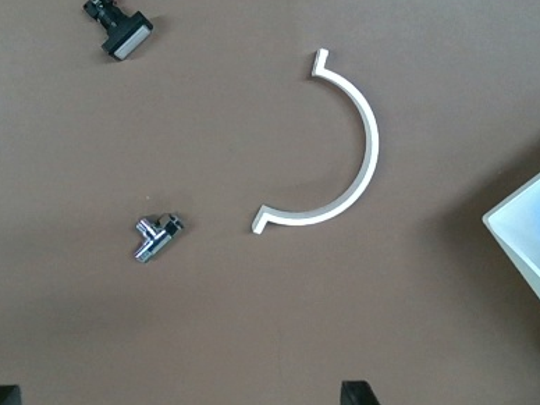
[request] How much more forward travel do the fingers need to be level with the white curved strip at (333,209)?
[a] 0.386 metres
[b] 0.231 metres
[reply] a
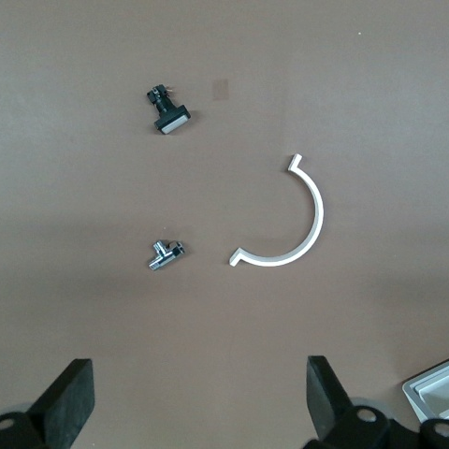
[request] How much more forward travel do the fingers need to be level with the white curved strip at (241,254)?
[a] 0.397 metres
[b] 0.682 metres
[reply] a
